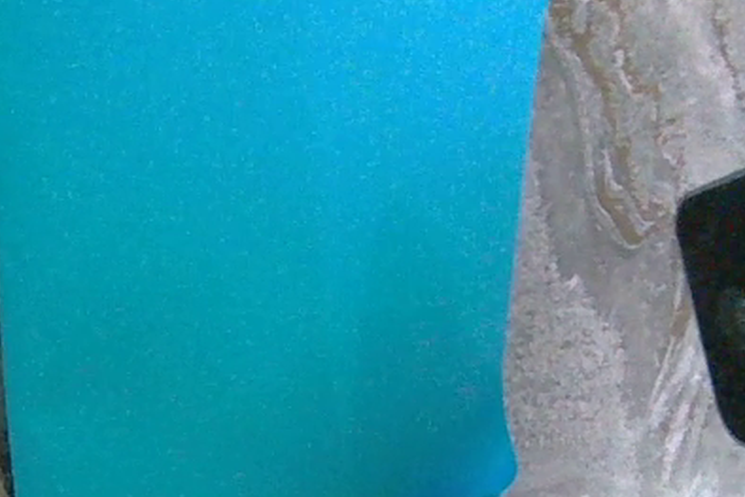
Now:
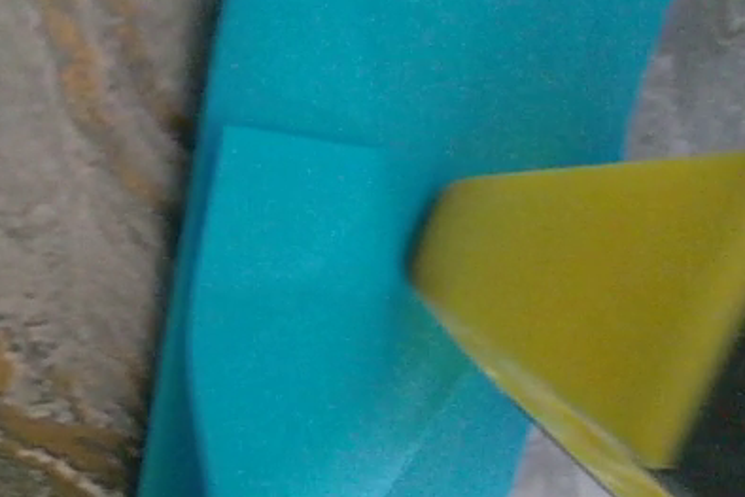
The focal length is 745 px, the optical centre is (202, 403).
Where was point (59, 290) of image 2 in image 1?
out of view
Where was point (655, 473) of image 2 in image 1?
moved
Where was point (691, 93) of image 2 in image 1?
[608, 294]
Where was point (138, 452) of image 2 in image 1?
out of view
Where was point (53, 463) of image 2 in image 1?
out of view
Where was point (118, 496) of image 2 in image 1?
out of view
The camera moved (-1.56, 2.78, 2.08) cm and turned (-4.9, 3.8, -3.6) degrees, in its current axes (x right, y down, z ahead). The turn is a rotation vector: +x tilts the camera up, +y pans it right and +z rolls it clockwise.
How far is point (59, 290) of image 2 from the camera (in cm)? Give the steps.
Same point in image 1: out of view, so can't triangulate
Depth ≈ 6.8 cm
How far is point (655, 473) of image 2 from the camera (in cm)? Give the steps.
Same point in image 1: it moved, so can't triangulate
Depth ≈ 7.8 cm
